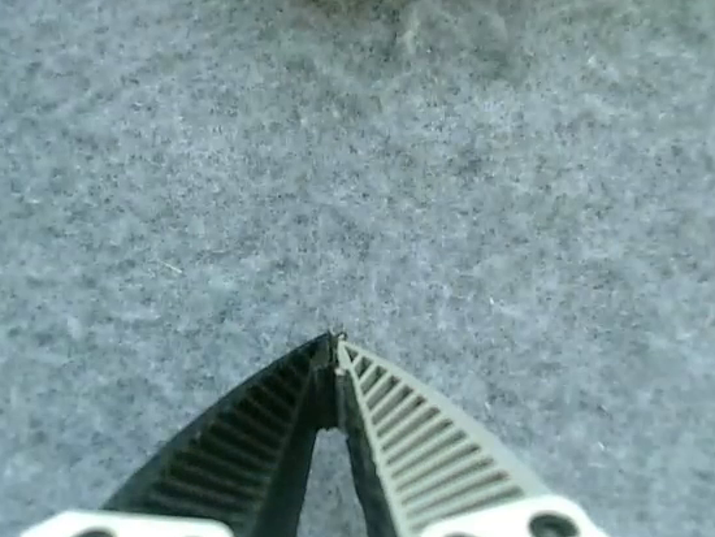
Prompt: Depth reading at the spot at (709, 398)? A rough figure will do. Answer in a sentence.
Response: I'd estimate 13 centimetres.

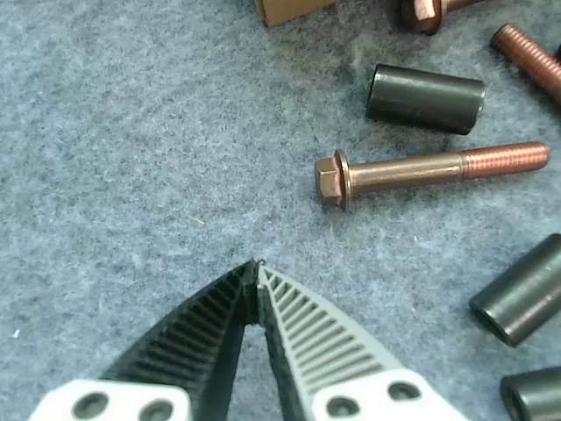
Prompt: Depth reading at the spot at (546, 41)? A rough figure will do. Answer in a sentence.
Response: I'd estimate 14 centimetres.

